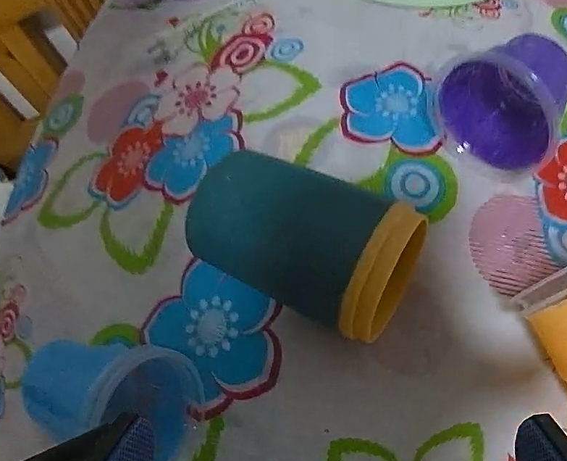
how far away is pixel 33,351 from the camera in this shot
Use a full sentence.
From the look of it, pixel 33,351 is 0.263 m from the camera.
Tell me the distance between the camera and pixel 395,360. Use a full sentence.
The estimated depth of pixel 395,360 from the camera is 0.207 m.
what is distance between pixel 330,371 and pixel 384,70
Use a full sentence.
Taking depth into account, pixel 330,371 and pixel 384,70 are 0.209 m apart.
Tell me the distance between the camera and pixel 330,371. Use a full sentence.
Pixel 330,371 is at a depth of 0.213 m.
